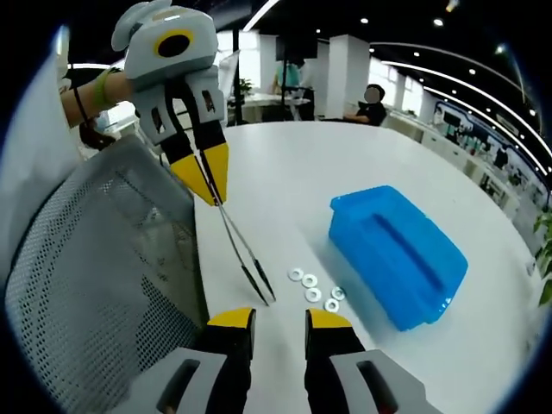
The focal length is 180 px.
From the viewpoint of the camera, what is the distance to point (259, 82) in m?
3.258

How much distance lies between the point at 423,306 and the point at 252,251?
189 mm

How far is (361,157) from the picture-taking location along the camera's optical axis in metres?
0.451

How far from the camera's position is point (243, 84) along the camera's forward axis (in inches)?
92.88

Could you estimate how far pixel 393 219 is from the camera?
0.233 metres

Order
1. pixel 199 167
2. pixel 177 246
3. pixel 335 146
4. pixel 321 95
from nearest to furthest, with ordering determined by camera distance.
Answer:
pixel 199 167 → pixel 177 246 → pixel 335 146 → pixel 321 95

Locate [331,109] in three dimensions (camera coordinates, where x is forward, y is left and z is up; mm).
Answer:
(3472, -1211, 2545)

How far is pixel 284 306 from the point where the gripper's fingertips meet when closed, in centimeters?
4.1

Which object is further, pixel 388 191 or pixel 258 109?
pixel 258 109

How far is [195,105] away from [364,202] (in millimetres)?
224

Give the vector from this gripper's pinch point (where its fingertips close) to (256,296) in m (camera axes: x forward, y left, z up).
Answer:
(0.043, 0.026, -0.013)

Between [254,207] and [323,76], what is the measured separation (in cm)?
481.9

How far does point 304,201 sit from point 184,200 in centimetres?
19.4

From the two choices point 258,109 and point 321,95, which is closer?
point 258,109

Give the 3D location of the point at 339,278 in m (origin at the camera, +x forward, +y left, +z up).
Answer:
(0.185, -0.066, -0.063)

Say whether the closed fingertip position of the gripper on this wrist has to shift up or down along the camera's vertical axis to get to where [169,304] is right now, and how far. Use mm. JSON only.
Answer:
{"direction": "down", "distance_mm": 32}

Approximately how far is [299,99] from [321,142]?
1.841m

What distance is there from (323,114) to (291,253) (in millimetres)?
4802

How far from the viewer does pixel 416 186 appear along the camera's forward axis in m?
0.356

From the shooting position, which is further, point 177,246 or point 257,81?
point 257,81

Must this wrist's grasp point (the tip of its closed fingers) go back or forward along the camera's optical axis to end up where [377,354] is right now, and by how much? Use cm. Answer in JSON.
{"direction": "back", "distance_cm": 7.9}

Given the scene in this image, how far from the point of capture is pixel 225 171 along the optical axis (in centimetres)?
13.6

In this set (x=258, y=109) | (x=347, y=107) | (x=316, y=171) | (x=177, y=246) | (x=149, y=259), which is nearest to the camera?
(x=149, y=259)

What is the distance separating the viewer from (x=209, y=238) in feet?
0.729

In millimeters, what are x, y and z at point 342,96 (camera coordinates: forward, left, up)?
(2993, -1346, 2607)

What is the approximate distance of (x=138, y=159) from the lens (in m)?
0.187

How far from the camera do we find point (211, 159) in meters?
0.129
